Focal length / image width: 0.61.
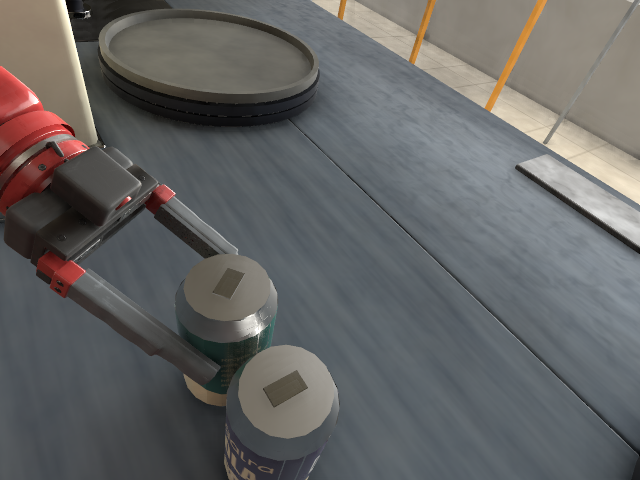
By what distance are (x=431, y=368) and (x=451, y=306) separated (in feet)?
0.285

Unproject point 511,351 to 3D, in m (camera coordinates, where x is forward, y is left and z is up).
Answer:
(0.413, -0.198, -0.115)

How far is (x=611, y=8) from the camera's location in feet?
10.248

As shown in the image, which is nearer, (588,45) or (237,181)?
(237,181)

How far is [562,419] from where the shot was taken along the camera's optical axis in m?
0.368

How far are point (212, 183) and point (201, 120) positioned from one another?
0.142m

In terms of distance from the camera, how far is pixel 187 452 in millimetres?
295

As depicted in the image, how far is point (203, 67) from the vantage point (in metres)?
0.665

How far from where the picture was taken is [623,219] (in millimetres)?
618

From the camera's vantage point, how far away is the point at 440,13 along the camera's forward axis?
4324mm

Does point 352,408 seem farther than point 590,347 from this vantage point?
No

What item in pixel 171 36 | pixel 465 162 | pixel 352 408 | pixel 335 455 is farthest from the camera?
pixel 171 36

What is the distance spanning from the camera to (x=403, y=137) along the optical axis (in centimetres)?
70.1

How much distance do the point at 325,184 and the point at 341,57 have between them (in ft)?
1.642

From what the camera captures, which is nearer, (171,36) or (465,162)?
(465,162)

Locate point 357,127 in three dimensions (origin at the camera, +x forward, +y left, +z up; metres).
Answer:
(0.697, -0.065, 0.196)

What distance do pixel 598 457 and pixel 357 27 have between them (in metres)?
4.853

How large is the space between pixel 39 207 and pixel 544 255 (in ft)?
1.823

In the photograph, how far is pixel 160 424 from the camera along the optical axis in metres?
0.305

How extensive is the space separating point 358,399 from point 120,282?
0.822ft

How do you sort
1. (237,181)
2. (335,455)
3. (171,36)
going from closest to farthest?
1. (335,455)
2. (237,181)
3. (171,36)

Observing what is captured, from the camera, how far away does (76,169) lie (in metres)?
0.225

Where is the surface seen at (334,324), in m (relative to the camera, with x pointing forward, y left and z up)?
(0.397, -0.014, -0.084)
